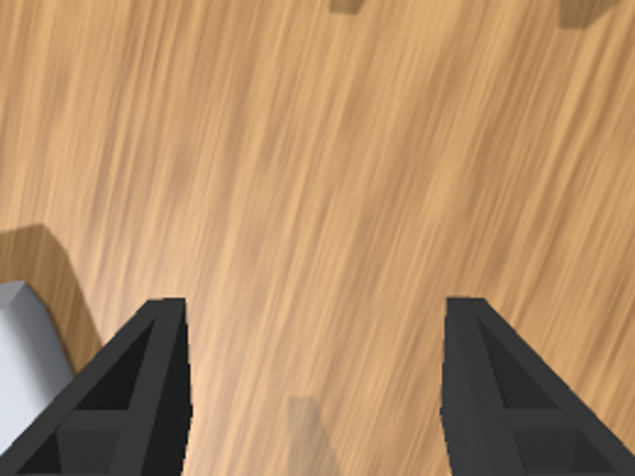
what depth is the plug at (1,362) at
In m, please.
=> Approximately 0.159 m
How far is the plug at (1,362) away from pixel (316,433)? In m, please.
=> Approximately 0.059 m
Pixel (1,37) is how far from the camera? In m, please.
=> Approximately 0.148 m
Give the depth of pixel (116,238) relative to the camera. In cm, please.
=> Approximately 16.3 cm
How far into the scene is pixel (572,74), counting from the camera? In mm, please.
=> Approximately 145 mm
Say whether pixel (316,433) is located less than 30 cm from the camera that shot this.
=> Yes
